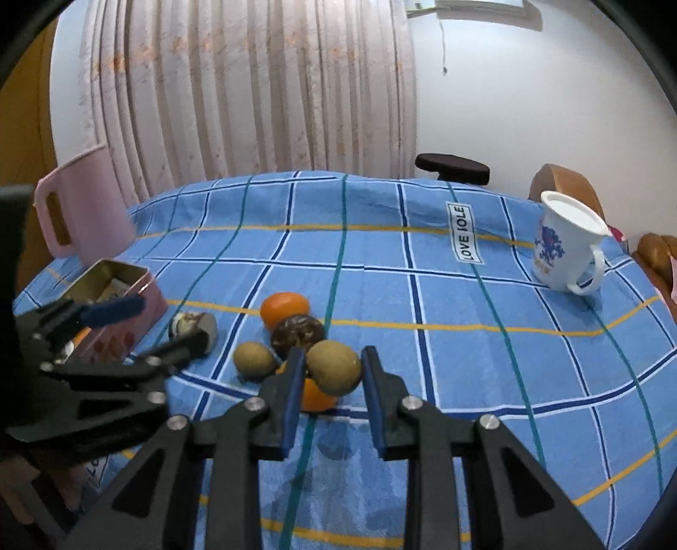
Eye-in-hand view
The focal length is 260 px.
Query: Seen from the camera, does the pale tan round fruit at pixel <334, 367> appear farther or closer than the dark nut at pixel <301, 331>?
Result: Closer
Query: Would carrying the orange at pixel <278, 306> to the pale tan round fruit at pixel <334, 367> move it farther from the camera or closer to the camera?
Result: Closer
